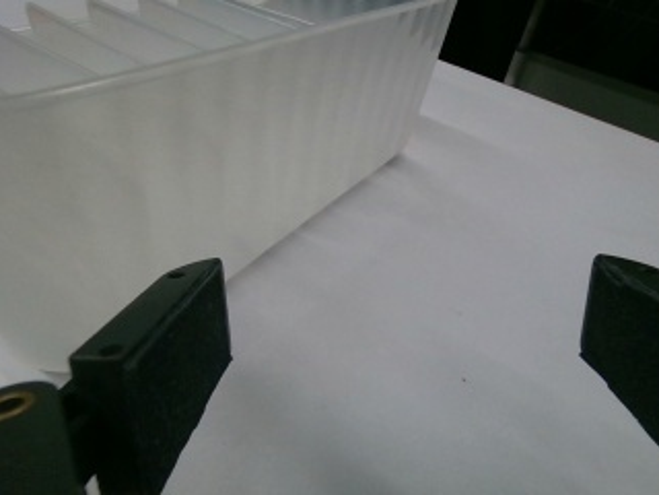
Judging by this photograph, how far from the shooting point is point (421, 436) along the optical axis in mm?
141

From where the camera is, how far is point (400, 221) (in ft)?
0.729

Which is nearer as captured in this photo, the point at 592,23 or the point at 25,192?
the point at 25,192

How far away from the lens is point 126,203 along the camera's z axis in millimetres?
115

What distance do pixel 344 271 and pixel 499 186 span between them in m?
0.126

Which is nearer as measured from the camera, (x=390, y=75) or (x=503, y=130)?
(x=390, y=75)

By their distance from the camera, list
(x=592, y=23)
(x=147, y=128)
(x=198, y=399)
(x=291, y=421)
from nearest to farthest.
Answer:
1. (x=198, y=399)
2. (x=147, y=128)
3. (x=291, y=421)
4. (x=592, y=23)

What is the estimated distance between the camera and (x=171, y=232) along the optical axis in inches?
5.30

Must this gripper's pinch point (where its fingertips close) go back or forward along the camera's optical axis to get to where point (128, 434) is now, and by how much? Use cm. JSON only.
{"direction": "back", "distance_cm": 4.8}

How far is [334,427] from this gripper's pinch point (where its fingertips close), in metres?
0.060

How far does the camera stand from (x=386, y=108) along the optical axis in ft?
0.681

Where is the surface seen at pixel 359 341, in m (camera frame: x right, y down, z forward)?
(0.011, 0.035, 0.165)

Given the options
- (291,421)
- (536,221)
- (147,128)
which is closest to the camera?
(147,128)

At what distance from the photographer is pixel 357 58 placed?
162 mm

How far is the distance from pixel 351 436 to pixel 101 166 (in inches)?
4.01

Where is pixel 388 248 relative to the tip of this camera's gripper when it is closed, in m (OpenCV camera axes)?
(0.009, -0.006, 0.095)

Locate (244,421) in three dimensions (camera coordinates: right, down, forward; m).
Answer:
(-0.026, 0.053, 0.138)

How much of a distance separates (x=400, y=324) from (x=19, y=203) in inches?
4.94

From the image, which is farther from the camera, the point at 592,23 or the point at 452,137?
the point at 592,23

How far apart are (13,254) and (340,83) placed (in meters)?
0.112

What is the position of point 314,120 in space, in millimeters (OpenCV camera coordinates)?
(-5, -46, 163)

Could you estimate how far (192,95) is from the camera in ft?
0.366

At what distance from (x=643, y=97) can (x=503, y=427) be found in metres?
1.568

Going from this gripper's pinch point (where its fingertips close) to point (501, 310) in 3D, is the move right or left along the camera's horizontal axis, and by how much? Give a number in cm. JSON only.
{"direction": "right", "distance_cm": 5.5}

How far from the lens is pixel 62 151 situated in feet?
0.308

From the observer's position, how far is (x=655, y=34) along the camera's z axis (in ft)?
3.993

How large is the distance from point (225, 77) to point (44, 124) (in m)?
0.044
